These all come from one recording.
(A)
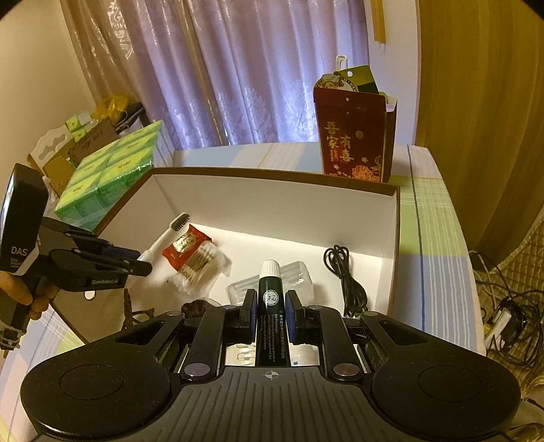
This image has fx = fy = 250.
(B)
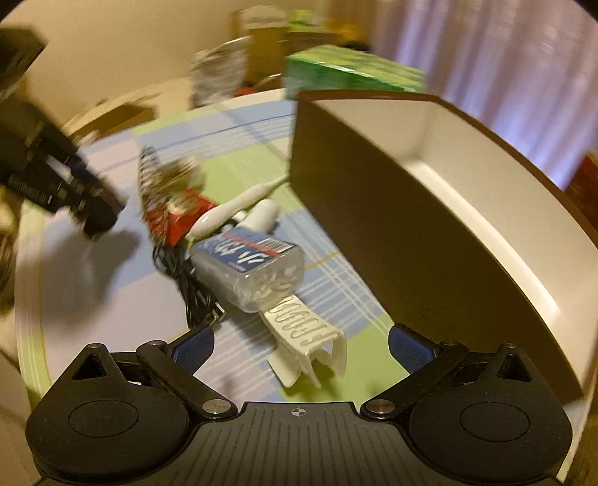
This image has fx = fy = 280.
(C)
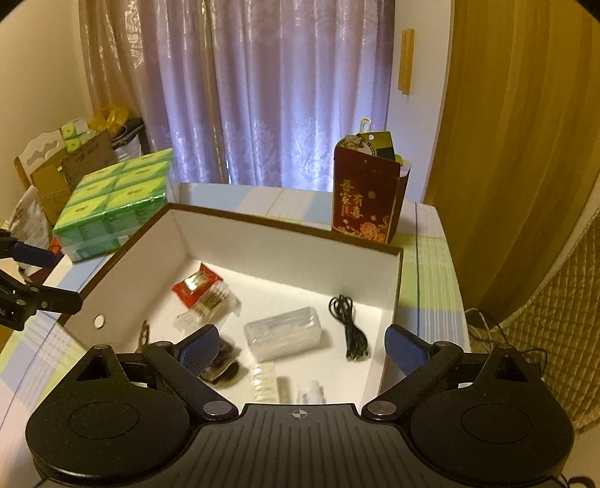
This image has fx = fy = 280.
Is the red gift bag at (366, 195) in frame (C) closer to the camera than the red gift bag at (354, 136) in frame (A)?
No.

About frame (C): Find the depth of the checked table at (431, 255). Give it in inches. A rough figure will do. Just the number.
18

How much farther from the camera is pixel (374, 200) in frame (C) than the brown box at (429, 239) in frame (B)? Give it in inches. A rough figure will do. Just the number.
9

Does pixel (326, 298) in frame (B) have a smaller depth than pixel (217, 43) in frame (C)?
Yes.

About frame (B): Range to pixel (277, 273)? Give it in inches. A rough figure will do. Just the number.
7

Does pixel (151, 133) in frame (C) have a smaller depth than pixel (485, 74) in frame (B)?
No.

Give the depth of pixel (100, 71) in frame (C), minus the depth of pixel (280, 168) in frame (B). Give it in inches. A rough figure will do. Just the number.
31

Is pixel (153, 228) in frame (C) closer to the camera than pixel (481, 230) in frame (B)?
No.

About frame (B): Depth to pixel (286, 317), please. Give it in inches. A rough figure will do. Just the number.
7

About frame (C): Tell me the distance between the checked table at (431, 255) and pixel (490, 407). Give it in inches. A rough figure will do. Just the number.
18

